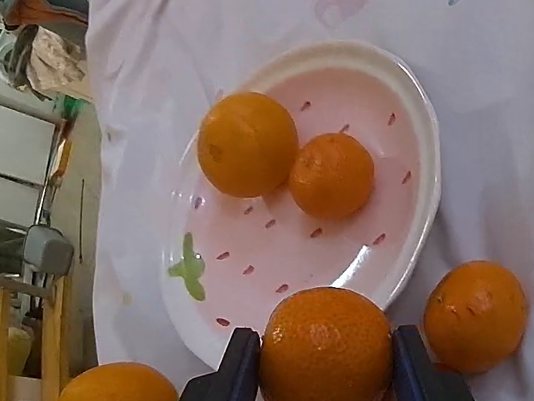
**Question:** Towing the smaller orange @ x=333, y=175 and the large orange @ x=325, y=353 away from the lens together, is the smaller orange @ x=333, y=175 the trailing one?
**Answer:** no

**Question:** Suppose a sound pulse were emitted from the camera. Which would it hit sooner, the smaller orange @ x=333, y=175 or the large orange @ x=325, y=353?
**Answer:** the large orange

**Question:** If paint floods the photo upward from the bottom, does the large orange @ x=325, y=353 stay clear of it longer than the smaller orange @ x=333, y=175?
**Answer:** no

